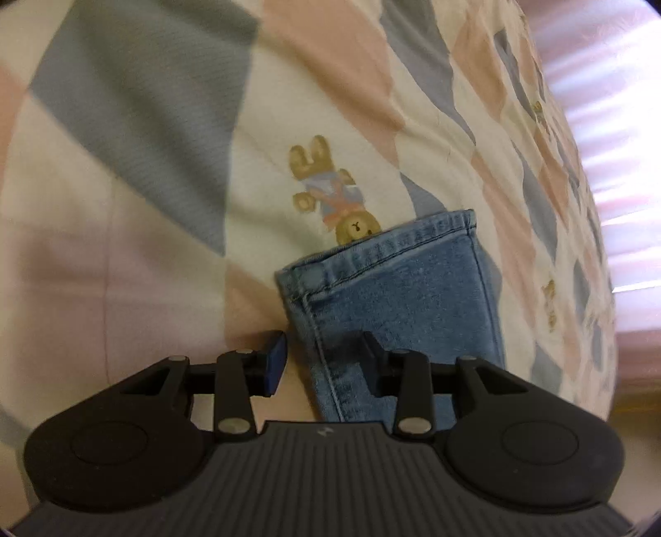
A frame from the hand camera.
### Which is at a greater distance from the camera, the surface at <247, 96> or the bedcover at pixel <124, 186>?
The surface at <247, 96>.

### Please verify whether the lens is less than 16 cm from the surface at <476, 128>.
No.

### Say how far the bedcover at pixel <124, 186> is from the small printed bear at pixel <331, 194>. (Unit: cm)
11 cm.

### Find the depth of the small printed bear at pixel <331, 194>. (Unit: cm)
17 cm.

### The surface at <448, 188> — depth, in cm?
22 cm.

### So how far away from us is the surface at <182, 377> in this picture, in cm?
9 cm.

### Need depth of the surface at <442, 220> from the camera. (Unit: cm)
20 cm.

